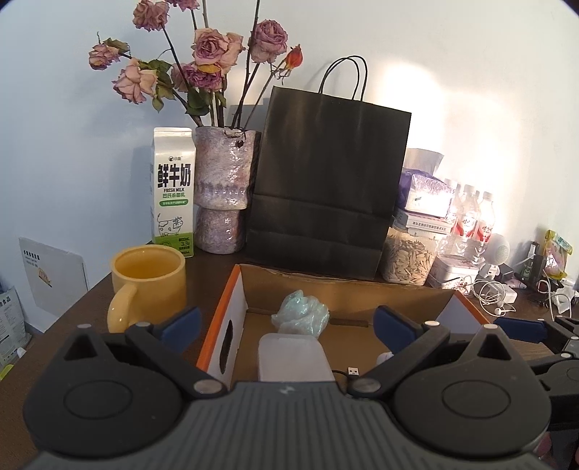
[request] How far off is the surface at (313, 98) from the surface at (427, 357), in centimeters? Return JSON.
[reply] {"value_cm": 46}
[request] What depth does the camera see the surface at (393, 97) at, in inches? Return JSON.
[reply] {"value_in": 20}
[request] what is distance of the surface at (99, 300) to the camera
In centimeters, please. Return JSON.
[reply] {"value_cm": 31}
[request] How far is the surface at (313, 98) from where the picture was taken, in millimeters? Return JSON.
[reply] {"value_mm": 430}
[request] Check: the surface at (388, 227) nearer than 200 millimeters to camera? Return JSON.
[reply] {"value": false}
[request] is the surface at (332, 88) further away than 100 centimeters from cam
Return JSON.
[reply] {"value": false}
